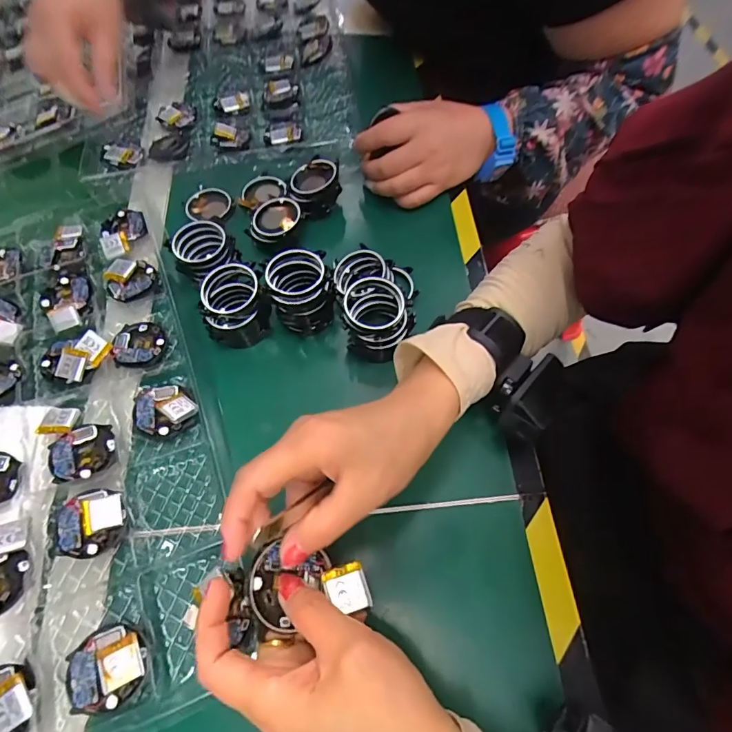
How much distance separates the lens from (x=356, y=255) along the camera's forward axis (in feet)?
1.245

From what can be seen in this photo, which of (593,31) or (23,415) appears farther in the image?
(593,31)

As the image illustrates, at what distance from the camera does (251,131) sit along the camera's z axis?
1.585ft

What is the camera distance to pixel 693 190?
0.749ft

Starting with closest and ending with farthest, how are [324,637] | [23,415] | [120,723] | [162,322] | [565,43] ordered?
[324,637] → [120,723] → [23,415] → [162,322] → [565,43]

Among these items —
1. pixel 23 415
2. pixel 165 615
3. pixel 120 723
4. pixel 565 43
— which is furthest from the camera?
pixel 565 43

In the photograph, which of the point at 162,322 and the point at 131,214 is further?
the point at 131,214

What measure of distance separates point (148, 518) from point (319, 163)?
0.334m

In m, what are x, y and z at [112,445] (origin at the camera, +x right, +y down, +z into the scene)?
(-0.182, 0.057, 0.321)

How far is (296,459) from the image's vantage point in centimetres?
22.4

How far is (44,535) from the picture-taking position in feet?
0.936

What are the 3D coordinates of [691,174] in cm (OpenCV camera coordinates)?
(16.5, -9.7, 22.7)

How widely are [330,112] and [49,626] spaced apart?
518mm

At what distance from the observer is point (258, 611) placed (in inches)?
8.59

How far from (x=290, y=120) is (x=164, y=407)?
35.4cm

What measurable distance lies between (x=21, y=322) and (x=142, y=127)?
0.876ft

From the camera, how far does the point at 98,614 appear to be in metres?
0.271

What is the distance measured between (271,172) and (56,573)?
381 mm

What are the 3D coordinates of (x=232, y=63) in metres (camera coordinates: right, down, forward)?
(-0.162, -0.367, 0.542)

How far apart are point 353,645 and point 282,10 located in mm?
690

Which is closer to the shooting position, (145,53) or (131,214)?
(131,214)

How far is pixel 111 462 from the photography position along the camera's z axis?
0.313 m

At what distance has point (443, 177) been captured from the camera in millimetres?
421
